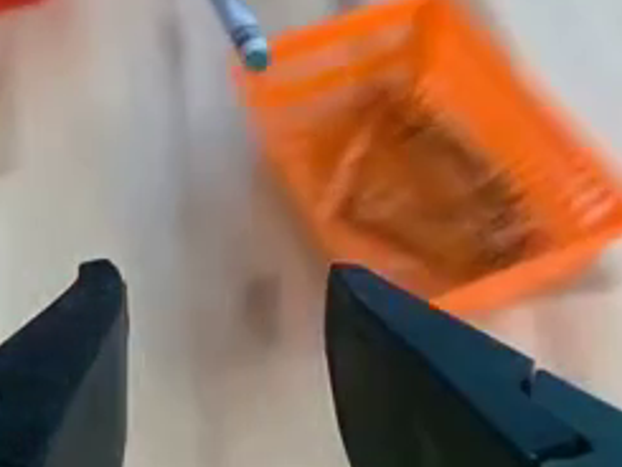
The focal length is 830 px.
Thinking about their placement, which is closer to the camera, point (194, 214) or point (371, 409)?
point (371, 409)

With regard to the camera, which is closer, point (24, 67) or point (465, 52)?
point (465, 52)

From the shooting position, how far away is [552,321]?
0.369 m

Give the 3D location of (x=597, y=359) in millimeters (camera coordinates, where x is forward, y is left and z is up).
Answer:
(360, -111, -49)

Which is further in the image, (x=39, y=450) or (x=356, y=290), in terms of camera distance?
(x=356, y=290)

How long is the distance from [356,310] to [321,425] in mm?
254

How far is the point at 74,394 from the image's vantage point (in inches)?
2.64

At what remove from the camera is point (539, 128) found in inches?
14.44

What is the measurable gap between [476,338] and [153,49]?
40.0 cm

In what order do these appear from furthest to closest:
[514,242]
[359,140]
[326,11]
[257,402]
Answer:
[326,11]
[359,140]
[514,242]
[257,402]

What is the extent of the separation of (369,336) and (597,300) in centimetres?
30.6

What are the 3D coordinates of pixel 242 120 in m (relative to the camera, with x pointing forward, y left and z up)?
(0.427, 0.037, 0.059)

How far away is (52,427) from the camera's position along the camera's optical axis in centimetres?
6.2

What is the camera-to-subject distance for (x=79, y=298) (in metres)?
0.089

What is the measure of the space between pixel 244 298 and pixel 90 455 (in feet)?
0.970

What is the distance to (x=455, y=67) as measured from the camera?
405mm

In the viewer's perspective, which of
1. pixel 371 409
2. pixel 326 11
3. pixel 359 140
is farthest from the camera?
pixel 326 11

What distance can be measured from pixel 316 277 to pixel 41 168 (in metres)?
0.151

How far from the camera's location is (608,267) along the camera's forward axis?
38.4cm

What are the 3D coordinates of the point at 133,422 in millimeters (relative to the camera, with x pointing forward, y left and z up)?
(335, 73, -77)

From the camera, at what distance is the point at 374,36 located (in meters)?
0.403

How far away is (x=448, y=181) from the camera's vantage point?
39.7 centimetres

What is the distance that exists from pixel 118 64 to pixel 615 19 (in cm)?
27.4
